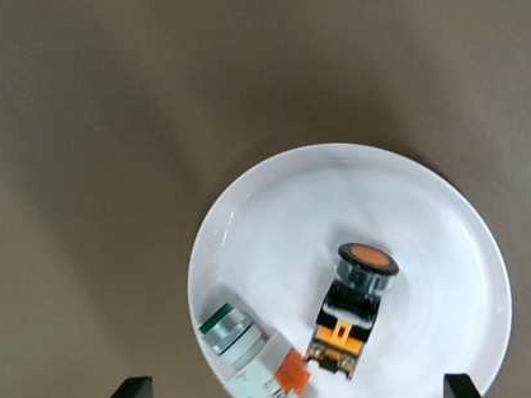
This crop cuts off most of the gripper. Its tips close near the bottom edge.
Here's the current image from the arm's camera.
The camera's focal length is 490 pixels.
offset from gripper axis to the plate near (442, 266)	Right 2.9 inches and up 0.5 inches
L/R of the switch near (353, 309) w.r.t. gripper	Right
the switch near (353, 309) offset from the gripper tips along pointing direction	3.5 inches
